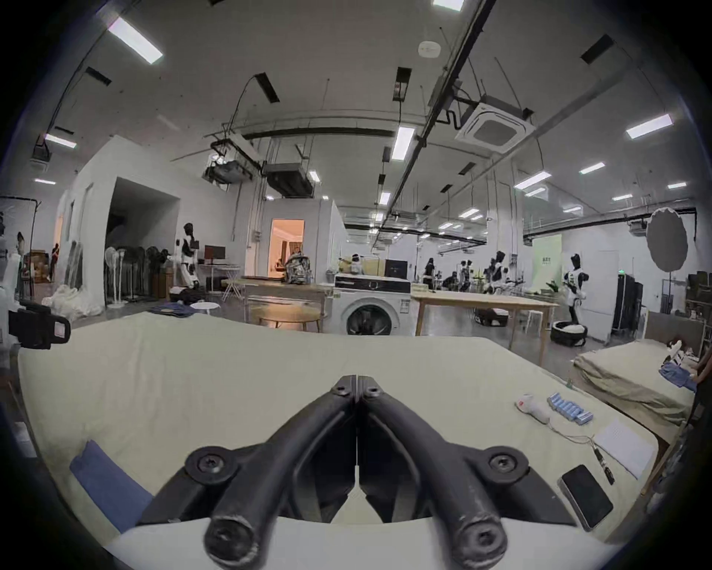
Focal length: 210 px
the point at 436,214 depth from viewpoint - 8.40 m
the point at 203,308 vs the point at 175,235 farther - The point at 175,235
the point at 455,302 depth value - 1.57 m
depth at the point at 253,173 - 5.50 m
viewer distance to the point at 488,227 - 6.09 m
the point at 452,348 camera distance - 0.92 m
